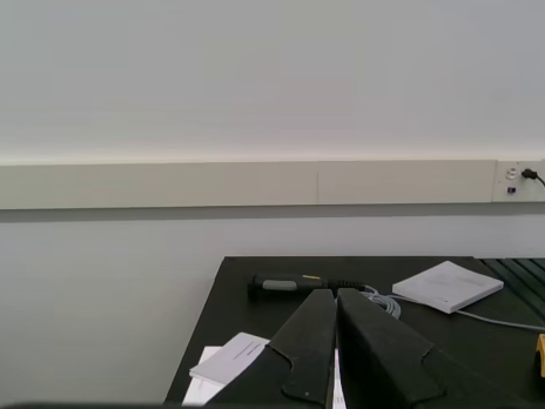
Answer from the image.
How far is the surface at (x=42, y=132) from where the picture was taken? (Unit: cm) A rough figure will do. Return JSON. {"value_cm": 118}
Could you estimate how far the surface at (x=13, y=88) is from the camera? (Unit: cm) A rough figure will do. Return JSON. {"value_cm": 115}
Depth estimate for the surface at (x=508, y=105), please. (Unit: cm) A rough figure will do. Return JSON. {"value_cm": 113}
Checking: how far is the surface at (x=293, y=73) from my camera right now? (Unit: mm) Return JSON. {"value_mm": 1128}
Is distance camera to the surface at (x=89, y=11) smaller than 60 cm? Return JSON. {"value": false}
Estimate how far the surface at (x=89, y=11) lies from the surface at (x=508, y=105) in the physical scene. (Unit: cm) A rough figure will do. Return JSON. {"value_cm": 103}
